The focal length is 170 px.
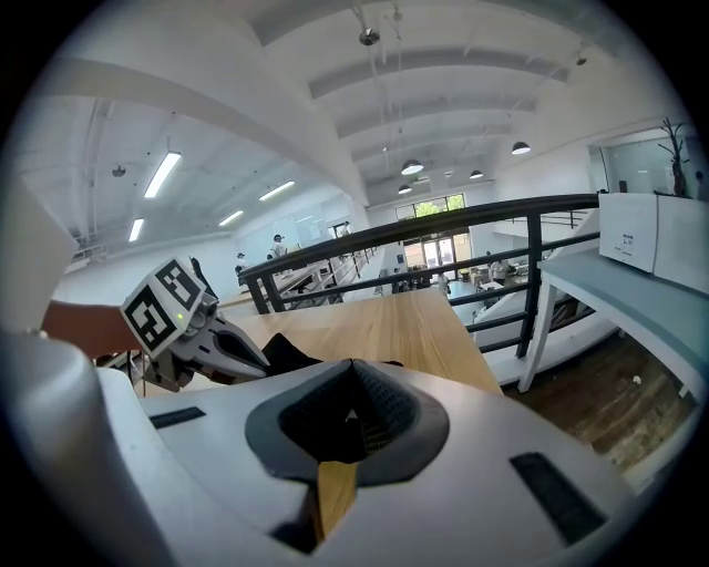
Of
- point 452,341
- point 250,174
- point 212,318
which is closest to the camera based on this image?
point 212,318

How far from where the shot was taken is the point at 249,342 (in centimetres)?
21.4

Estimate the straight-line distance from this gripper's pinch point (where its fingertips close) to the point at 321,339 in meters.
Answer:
0.394

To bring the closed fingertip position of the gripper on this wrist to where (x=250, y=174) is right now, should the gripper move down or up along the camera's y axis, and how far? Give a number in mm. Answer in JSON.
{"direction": "up", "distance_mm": 2966}

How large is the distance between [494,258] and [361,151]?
4.965 meters

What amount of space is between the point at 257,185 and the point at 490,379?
6.145 meters

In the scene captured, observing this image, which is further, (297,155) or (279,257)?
(297,155)

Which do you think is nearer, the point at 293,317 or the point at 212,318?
the point at 212,318

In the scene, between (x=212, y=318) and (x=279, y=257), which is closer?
(x=212, y=318)

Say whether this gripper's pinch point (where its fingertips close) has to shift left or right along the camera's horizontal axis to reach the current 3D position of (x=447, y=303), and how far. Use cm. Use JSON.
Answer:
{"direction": "right", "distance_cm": 28.6}

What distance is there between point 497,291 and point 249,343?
3.163 ft

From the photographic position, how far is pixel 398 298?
1.957 feet

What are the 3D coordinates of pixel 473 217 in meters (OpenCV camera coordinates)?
(0.470, -0.241, 0.557)

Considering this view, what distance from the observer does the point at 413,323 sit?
423mm

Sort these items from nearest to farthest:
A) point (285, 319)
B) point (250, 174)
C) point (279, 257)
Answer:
point (285, 319) < point (279, 257) < point (250, 174)

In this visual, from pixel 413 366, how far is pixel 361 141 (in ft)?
16.493

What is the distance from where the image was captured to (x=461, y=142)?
393.1 centimetres

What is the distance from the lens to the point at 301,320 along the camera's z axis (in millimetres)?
636

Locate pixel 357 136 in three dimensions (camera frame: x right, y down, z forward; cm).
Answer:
(7.1, -351.5, 340.6)

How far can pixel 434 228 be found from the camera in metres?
0.613

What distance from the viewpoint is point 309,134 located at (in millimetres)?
1920

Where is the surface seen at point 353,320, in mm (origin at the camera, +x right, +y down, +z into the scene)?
(-1, 136, 533)

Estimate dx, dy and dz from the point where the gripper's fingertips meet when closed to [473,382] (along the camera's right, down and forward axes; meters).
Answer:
(0.198, 0.114, 0.103)

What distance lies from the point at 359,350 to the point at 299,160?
2372mm

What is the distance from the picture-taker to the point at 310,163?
2.066 meters

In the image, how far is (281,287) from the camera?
1296 mm

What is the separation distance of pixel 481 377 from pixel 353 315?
0.417 metres
